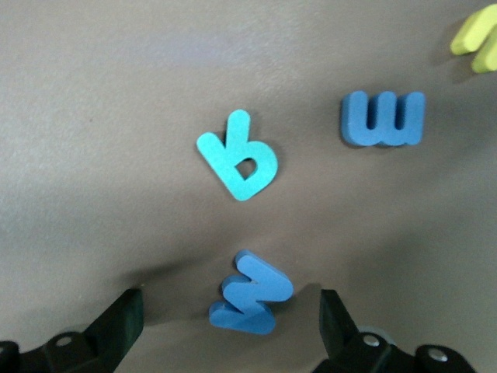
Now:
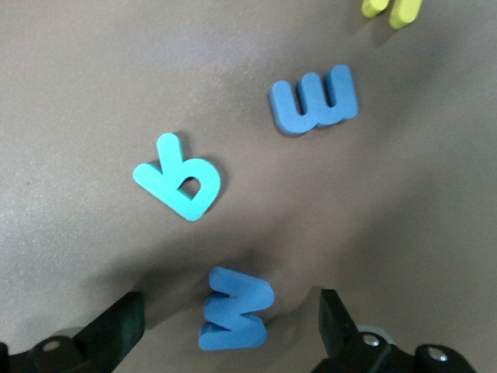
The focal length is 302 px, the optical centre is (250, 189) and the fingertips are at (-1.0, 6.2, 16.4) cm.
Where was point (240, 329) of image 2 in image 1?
[252, 314]
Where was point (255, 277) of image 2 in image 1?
[278, 269]
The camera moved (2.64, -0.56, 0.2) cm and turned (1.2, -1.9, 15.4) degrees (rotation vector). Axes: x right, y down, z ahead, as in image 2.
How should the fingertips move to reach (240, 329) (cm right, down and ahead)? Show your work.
Same point in image 1: (252, 314)
Lens distortion: small
Corrected for the turn = (252, 314) rotated by (-1.2, 1.9, -15.4) degrees = (296, 315)
Disparity in x = 296 - 240 = 56 px
Pixels from centre = 296 - 250 = 46 px
Depth = (focal length · move right - pixels from centre · move ahead) / disparity = (302 · 2.64 - 46 · 0.2) / 56 = (797.28 - 9.2) / 56 = 788.08 / 56 = 14.1 cm
Right of the camera = (x - centre x) · depth / focal length = (240 - 250) · 14.1 / 302 = -0.5 cm
Down from the camera = (y - centre y) · depth / focal length = (329 - 189) · 14.1 / 302 = 6.5 cm
Offset = (right, down, depth) - fingertips = (-0.5, 6.5, 14.1) - (-1.0, 6.2, 16.4) = (0.5, 0.3, -2.3) cm
Would closing now pinch that exact spot? yes
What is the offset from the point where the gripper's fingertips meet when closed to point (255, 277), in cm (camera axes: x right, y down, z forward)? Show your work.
Same point in image 1: (278, 269)
Lens distortion: small
Corrected for the turn = (278, 269) rotated by (-1.2, 1.9, -15.4) degrees = (310, 264)
Disparity in x = 310 - 255 = 55 px
Pixels from centre = 310 - 250 = 60 px
Depth = (focal length · move right - pixels from centre · move ahead) / disparity = (302 · 2.64 - 60 · 0.2) / 55 = (797.28 - 12) / 55 = 785.28 / 55 = 14.3 cm
Right of the camera = (x - centre x) · depth / focal length = (255 - 250) · 14.3 / 302 = 0.2 cm
Down from the camera = (y - centre y) · depth / focal length = (277 - 189) · 14.3 / 302 = 4.2 cm
Offset = (right, down, depth) - fingertips = (0.2, 4.2, 14.3) - (-1.0, 6.2, 16.4) = (1.2, -2.0, -2.1) cm
Would closing now pinch that exact spot? no
